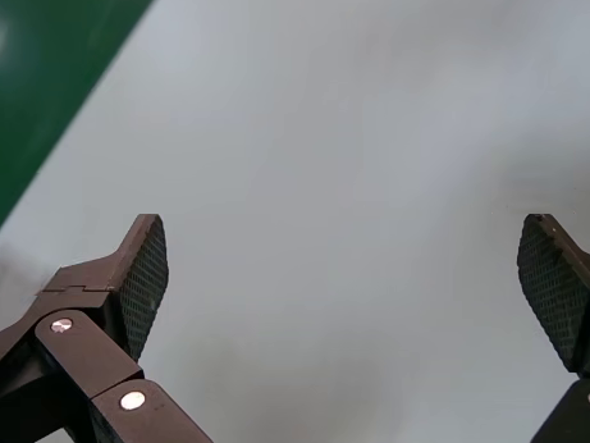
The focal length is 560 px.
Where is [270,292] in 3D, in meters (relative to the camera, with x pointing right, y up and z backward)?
(-0.020, -0.059, -0.468)

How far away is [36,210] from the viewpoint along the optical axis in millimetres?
472

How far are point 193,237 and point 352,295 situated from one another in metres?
0.144

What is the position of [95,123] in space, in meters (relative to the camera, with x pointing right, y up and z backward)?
(-0.183, 0.090, -0.510)

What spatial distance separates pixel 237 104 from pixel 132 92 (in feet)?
0.328

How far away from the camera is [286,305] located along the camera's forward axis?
465 millimetres

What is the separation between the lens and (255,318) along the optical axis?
459 millimetres

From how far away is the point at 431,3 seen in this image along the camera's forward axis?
1.921 feet

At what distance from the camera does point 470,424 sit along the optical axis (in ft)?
1.435

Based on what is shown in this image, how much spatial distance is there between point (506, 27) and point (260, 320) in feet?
1.299

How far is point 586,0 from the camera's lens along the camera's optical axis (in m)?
0.584

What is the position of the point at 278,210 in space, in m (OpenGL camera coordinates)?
(-0.015, 0.010, -0.496)

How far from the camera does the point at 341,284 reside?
47.5cm

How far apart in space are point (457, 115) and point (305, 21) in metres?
0.185

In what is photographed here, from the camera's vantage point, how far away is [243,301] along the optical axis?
0.463 meters

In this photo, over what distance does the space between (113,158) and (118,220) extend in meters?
0.061

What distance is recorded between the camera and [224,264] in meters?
0.474

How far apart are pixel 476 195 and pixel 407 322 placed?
0.139 m
